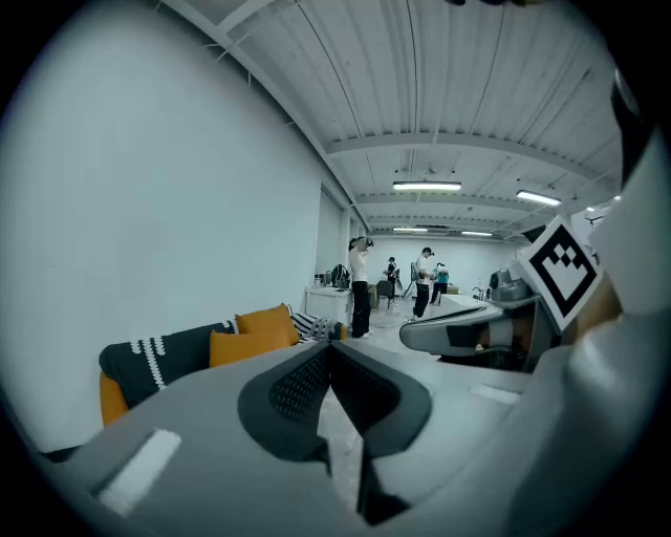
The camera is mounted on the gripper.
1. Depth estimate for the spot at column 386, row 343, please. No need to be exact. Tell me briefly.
8 ft.
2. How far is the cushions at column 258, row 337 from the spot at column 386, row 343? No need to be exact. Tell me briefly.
approx 7 ft
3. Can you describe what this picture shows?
A fisheye view over a gripper shows a white room with a metal-beamed ceiling, orange and dark striped cushions on the left, several people standing in the background, and a black-and-white marker on the right.
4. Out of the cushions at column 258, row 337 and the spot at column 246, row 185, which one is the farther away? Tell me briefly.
The farther one is the spot at column 246, row 185.
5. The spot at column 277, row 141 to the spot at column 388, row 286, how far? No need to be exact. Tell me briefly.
It's about 14 ft.
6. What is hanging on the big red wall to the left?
The wall is white, and it looks bare.
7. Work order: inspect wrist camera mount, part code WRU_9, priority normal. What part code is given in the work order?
The part code in the work order is WRU_9.
